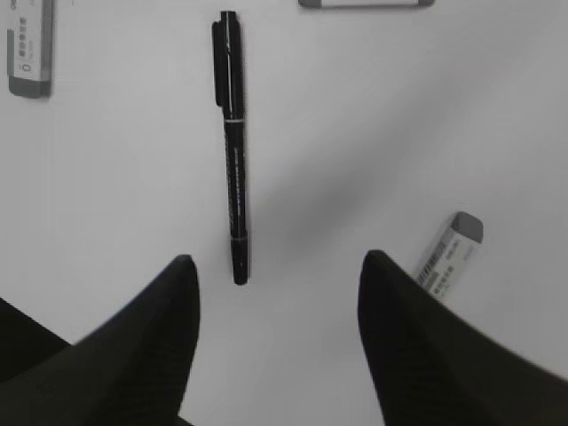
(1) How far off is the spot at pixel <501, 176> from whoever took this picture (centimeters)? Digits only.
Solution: 22.5
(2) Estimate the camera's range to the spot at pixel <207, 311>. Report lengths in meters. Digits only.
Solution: 0.249
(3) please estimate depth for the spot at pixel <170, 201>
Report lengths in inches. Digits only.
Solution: 9.0
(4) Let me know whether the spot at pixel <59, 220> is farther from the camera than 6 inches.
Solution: yes
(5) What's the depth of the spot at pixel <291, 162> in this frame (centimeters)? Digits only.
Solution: 22.3
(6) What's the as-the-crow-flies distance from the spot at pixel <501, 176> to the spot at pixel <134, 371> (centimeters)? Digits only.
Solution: 20.9
